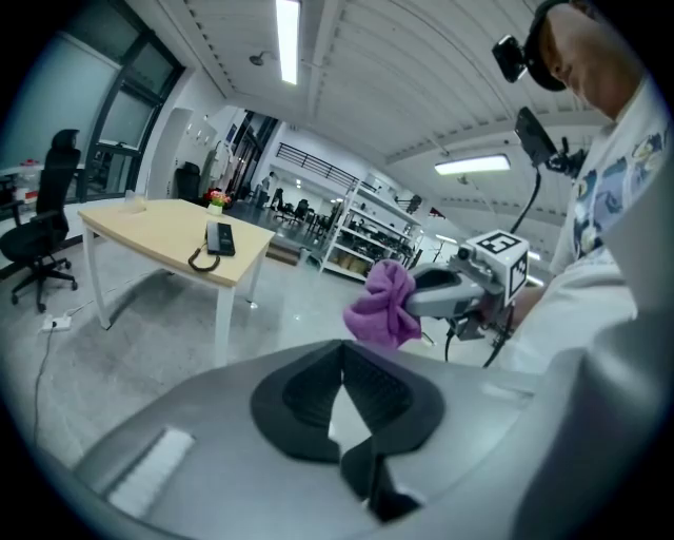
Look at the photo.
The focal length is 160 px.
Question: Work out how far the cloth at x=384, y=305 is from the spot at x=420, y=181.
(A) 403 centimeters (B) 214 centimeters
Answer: A

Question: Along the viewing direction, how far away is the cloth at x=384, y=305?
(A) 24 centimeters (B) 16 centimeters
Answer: B

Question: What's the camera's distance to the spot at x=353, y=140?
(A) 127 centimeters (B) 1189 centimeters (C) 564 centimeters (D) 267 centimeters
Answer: D

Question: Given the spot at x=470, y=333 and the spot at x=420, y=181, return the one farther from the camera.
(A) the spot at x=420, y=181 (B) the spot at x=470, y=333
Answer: A

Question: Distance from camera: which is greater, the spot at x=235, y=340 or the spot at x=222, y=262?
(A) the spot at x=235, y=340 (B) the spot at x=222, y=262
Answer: A

